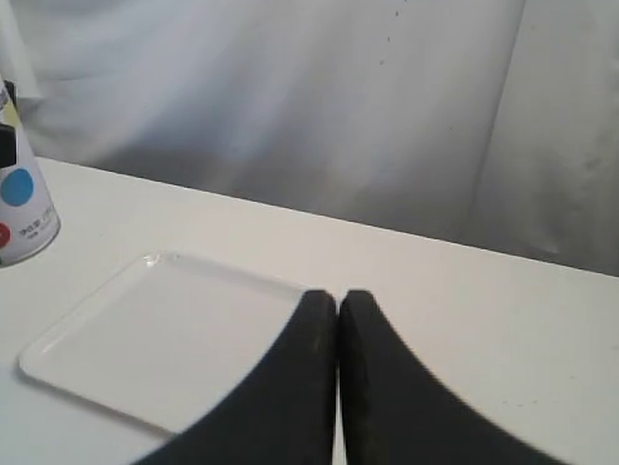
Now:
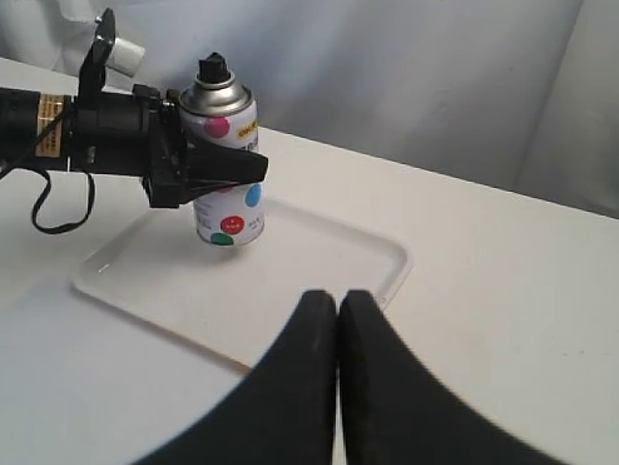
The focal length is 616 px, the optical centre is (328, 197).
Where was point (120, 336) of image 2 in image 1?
[72, 419]
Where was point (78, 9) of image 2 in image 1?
[24, 85]
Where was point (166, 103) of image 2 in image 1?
moved
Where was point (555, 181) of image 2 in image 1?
[500, 230]
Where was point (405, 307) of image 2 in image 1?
hidden
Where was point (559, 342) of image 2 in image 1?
[511, 391]
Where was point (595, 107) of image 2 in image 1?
[531, 158]
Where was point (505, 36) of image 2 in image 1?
[442, 97]
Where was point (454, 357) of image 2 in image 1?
hidden
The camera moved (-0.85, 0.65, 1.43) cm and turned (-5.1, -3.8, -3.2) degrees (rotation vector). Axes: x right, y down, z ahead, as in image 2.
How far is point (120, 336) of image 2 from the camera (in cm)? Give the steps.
In image 1: (72, 419)
Lens distortion: small
Without the rotation = (72, 419) rotated by (5.1, 3.8, 3.2) degrees = (115, 342)
Parallax in y = 342 - 336 = 6 px, too small to triangulate
Depth: about 48.9 cm
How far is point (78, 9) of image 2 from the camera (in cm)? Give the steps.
In image 1: (24, 85)
Lens distortion: small
Without the rotation = (24, 85) rotated by (5.1, 3.8, 3.2) degrees = (76, 16)
Parallax in y = 16 - 9 = 7 px, too small to triangulate
Depth: about 97.0 cm
